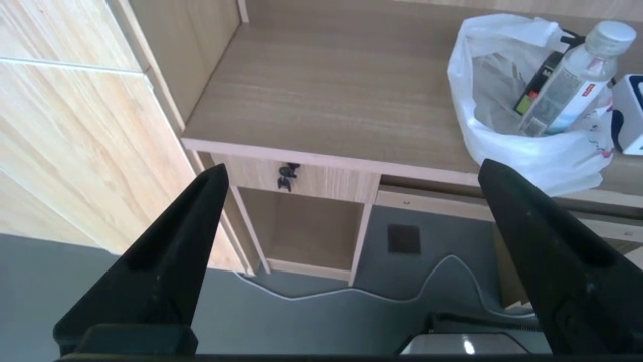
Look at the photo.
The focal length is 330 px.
Q: Which would the camera see as farther away: the grey floor at (322,332) or point (231,20)?
A: the grey floor at (322,332)
Q: Distance of point (582,189) relative to the grey floor at (322,332)?
A: 781 millimetres
Q: the depth at point (582,189)?
A: 445 millimetres
